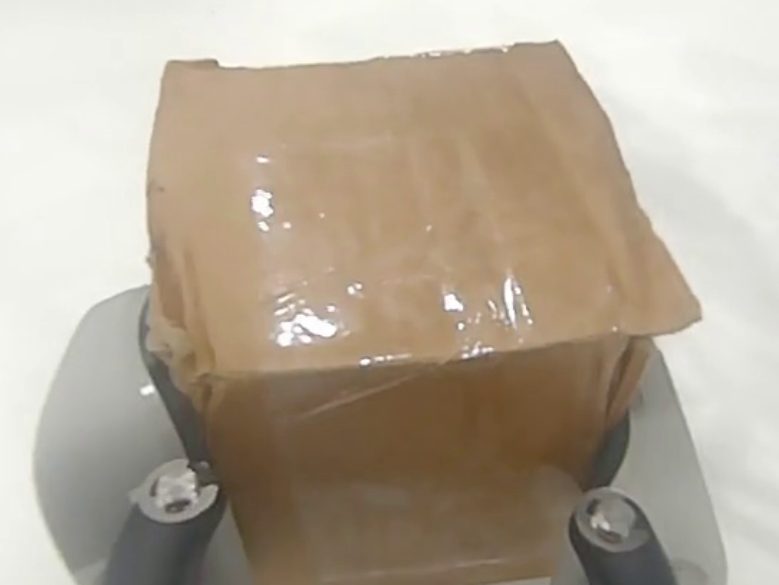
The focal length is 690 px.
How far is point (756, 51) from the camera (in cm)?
30.9
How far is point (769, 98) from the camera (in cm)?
28.3
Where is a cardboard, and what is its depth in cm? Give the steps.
Position in the image: (417, 288)
Edges: (150, 341), (699, 312)
Apparent size = sqrt((699 - 150)^2 + (341 - 312)^2) = 550 px
Actual size ≈ 7.6 cm
Depth = focal length * actual size / apparent size = 690 * 7.6 / 550 = 9.5 cm
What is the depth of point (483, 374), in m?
0.094
